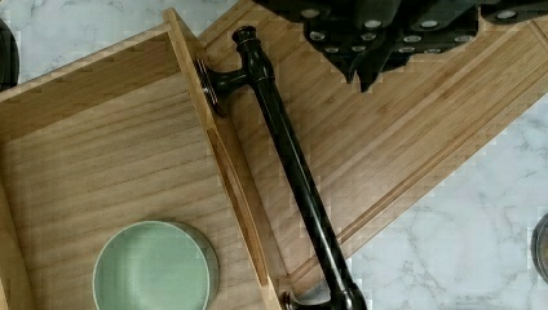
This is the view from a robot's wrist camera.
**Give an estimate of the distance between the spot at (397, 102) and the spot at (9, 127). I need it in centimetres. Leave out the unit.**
41.6

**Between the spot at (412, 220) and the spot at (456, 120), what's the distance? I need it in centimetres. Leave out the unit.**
11.4

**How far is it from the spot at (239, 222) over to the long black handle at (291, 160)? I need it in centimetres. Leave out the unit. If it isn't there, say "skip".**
7.2

